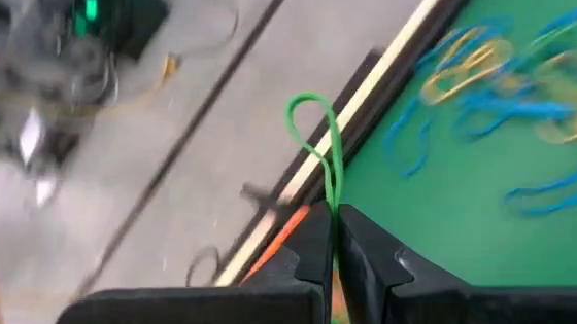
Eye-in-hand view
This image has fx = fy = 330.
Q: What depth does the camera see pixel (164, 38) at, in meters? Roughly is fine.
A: 2.27 meters
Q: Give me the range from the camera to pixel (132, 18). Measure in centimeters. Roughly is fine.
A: 225 centimeters
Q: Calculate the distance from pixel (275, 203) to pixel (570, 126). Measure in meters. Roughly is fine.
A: 0.25 meters
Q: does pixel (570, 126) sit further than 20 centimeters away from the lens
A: yes
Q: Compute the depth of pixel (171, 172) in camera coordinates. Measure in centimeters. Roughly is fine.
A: 181 centimeters
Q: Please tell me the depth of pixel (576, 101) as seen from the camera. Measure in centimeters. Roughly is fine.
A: 24 centimeters
